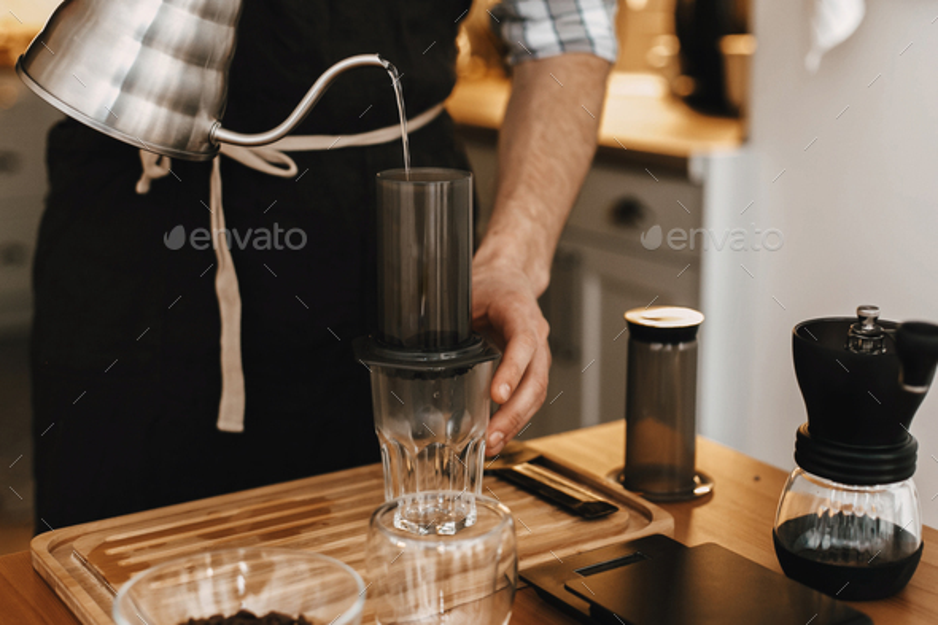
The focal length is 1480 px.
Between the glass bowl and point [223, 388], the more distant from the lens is point [223, 388].
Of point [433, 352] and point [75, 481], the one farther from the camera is point [75, 481].
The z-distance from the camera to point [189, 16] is 0.96m.
